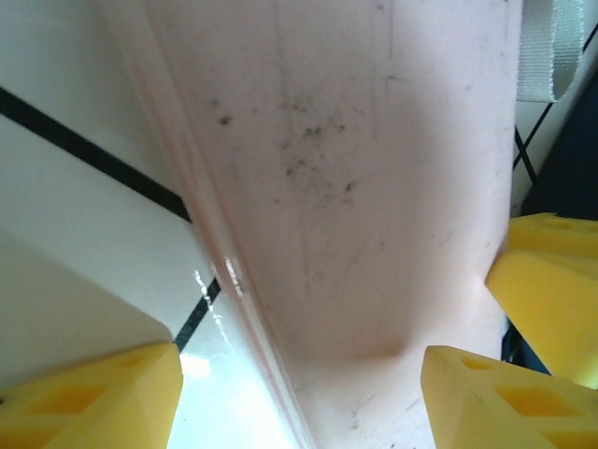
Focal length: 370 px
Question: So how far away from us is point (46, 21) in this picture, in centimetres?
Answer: ~6.1 cm

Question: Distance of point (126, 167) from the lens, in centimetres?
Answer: ~7.5 cm

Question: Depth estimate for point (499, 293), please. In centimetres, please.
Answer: ~11.6 cm

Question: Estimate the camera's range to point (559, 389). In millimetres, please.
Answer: ~69 mm

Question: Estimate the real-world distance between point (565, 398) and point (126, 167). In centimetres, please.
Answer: ~9.4 cm

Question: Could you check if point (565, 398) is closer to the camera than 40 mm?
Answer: no

